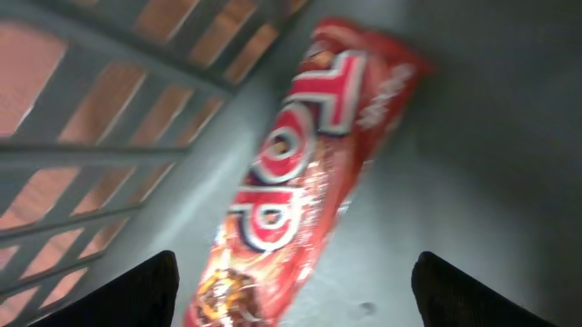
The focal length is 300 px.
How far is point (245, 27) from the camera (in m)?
0.10
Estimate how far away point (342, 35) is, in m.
0.12
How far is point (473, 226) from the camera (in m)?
0.13
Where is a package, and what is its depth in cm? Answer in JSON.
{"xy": [362, 72], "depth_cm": 11.0}
